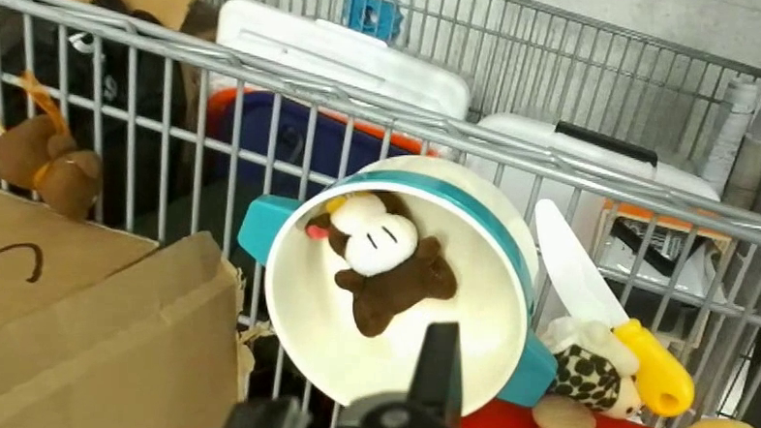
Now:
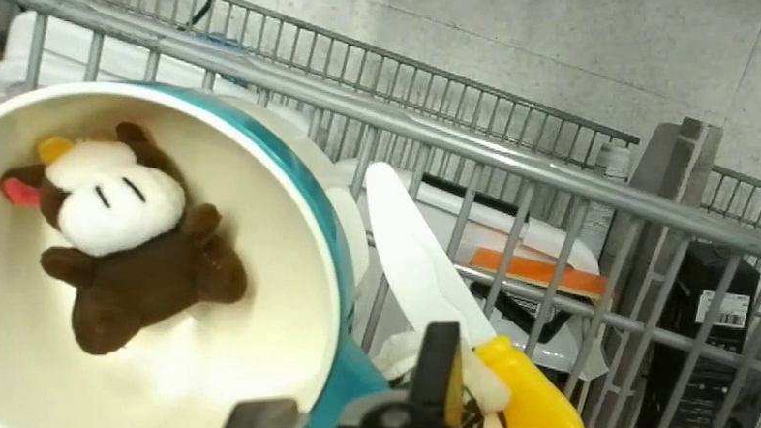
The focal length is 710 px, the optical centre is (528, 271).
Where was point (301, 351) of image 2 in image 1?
[493, 330]
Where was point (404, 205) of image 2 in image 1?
[563, 232]
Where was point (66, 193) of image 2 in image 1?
[347, 236]
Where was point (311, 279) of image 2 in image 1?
[499, 283]
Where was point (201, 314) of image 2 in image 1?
[424, 301]
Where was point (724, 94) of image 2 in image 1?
out of view
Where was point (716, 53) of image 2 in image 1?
out of view
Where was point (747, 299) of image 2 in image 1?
out of view
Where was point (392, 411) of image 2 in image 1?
on the gripper
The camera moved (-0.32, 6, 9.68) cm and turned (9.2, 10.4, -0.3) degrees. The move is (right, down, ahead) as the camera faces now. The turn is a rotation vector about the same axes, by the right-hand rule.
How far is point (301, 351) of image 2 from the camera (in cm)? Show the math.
In image 1: (493, 330)
Lens distortion: small
With the camera's turn undone = (493, 330) rotated by (-9.2, -10.4, 0.3) degrees = (357, 450)
Parallax in y = 450 − 351 = 99 px
Pixels from centre = 450 − 271 = 179 px
Depth = (focal length × move down − pixels from centre × move ahead) / parallax = (710 × 6 − 179 × 9.68) / 99 = (4260 − 1732.72) / 99 = 2527.28 / 99 = 25.5 cm
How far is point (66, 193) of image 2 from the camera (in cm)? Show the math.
In image 1: (347, 236)
Lens distortion: small
With the camera's turn undone = (347, 236) rotated by (-9.2, -10.4, 0.3) degrees = (200, 351)
Parallax in y = 351 − 193 = 158 px
Pixels from centre = 351 − 271 = 80 px
Depth = (focal length × move down − pixels from centre × move ahead) / parallax = (710 × 6 − 80 × 9.68) / 158 = (4260 − 774.4) / 158 = 3485.6 / 158 = 22.1 cm
